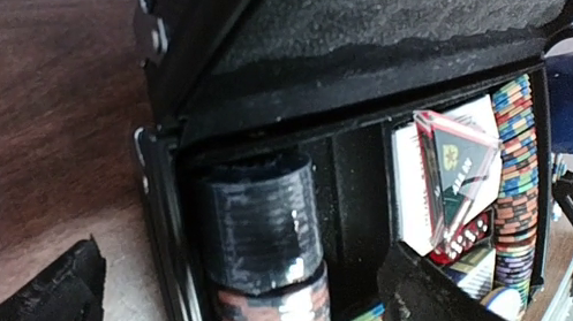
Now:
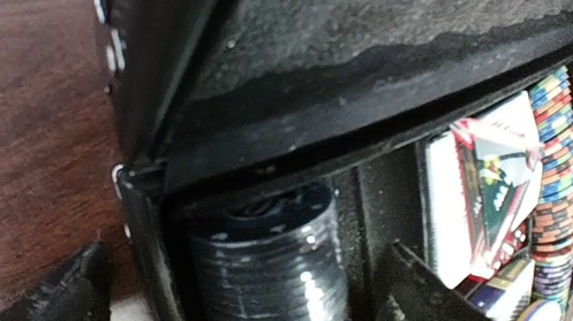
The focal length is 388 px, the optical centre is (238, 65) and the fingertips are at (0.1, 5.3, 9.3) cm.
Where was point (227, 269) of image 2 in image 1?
[225, 211]
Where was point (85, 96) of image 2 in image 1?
[110, 76]
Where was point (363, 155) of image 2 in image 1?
[335, 129]
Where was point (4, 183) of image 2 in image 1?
[36, 146]
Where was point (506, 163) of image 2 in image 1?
[465, 155]
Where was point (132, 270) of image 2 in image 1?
[140, 226]
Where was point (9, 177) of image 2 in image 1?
[42, 142]
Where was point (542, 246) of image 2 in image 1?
[503, 237]
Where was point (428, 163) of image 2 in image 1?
[393, 147]
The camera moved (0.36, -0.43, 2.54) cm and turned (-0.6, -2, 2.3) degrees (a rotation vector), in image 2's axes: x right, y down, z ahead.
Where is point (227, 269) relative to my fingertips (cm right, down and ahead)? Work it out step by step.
In image 1: (225, 211)
Lens distortion: too large to triangulate
Estimated depth ≈ 7.5 cm
Right of the camera ≈ -0.2 cm
Down from the camera ≈ 4.3 cm
Offset = (right, down, depth) - fingertips = (-0.2, 4.3, 7.5) - (0.1, 5.3, 9.3) = (-0.3, -1.0, -1.8) cm
Between the fingers? maybe
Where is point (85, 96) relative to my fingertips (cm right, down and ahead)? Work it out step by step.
In image 1: (110, 76)
Lens distortion: small
Corrected for the turn = (110, 76) rotated by (0.6, 2, -2.3) degrees = (125, 77)
Shift in x = 125 - 85 = 40 px
Pixels from centre = 125 - 238 = -113 px
Depth = (focal length * move right - pixels from centre * move ahead) / shift = (388 * 0.36 - (-113) * 2.54) / 40 = (139.68 - (-287.02)) / 40 = 426.7 / 40 = 10.7 cm
Right of the camera ≈ -4.4 cm
Down from the camera ≈ 0.9 cm
Offset = (right, down, depth) - fingertips = (-4.4, 0.9, 10.7) - (0.1, 5.3, 9.3) = (-4.5, -4.4, 1.4) cm
Between the fingers? no
